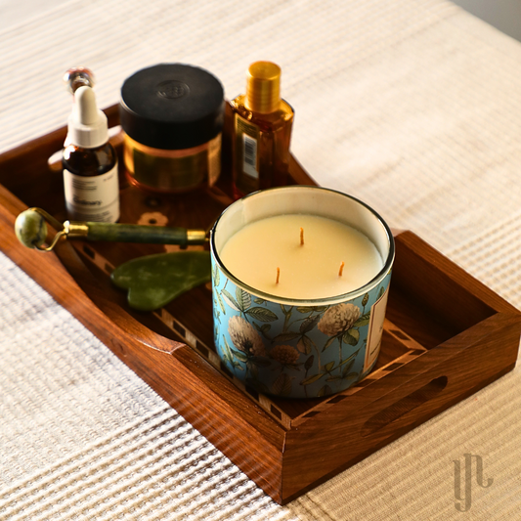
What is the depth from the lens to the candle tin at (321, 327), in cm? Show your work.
Edge pixels: (299, 185), (299, 398)
True size across the line of sight: about 12.5 cm
Apparent size = 398 - 185 = 213 px
Focal length: about 1860 px
Distance from the camera = focal length * true size / apparent size = 1860 * 12.5 / 213 = 109.2 cm
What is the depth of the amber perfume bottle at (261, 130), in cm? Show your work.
Edge pixels: (260, 61), (264, 188)
True size across the line of sight: about 8.3 cm
Apparent size = sqrt((264 - 260)^2 + (188 - 61)^2) = 127 px
Distance from the camera = focal length * true size / apparent size = 1860 * 8.3 / 127 = 121.6 cm
